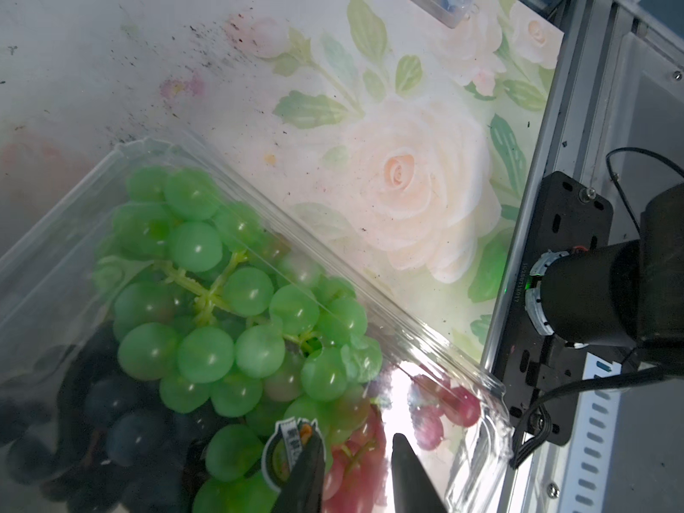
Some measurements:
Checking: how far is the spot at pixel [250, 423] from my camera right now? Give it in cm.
Depth: 10.9 centimetres.
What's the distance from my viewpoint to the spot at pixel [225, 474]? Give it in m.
About 0.103 metres.
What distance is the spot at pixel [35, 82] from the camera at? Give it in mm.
Maybe 184 millimetres.
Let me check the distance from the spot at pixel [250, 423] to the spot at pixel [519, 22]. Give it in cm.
They're about 36.7 centimetres apart.
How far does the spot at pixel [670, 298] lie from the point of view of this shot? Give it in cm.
I'd say 11.8 centimetres.
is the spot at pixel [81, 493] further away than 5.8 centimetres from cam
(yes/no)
yes
